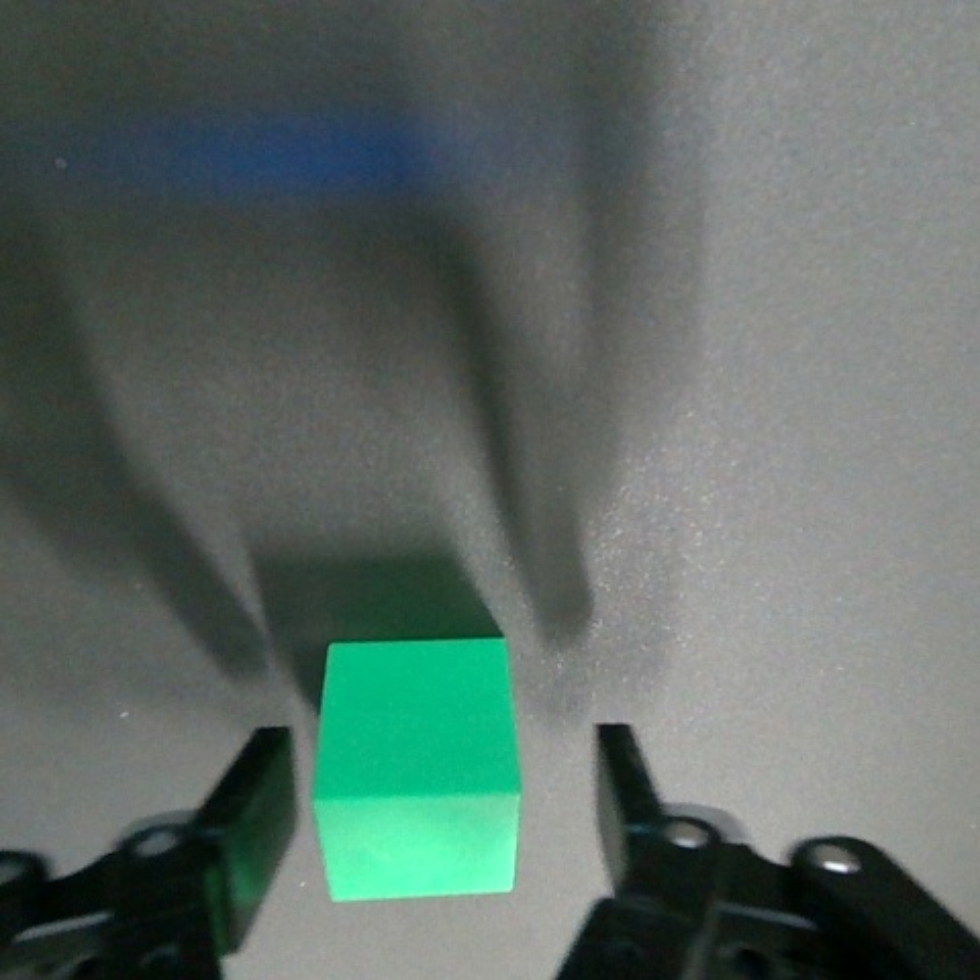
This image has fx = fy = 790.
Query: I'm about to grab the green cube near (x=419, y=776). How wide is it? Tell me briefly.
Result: Around 1.3in, I'd say.
